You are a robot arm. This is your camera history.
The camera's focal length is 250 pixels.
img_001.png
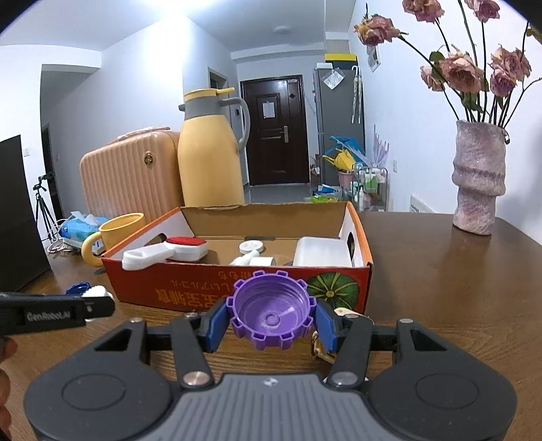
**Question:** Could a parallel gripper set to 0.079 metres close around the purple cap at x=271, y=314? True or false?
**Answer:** True.

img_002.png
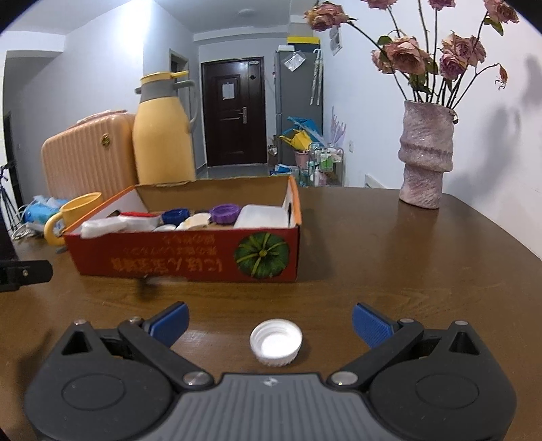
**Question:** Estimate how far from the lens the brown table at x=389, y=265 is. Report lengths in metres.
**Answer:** Approximately 0.309 metres.

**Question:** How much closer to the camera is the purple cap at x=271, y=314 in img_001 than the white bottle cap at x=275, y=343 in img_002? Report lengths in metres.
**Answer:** 0.049 metres.

